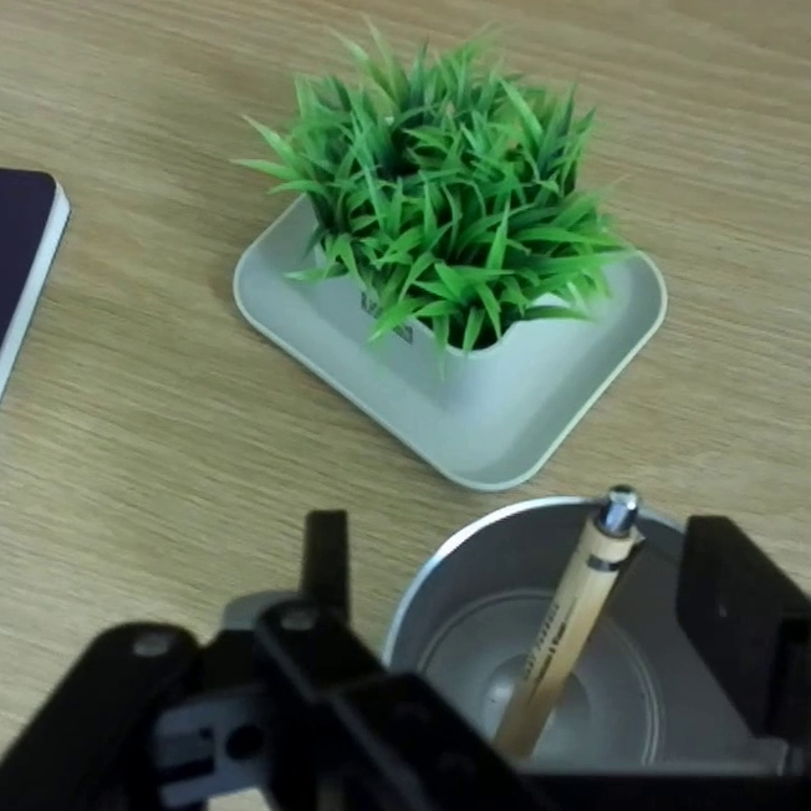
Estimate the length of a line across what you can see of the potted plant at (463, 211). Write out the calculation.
True size ≈ 12.2 cm
Edge pixels: (331, 382), (556, 92)
Apparent size = √((556 - 331)² + (382 - 92)²) = 367 px
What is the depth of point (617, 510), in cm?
19.5
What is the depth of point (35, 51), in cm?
39.0
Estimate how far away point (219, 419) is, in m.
0.334
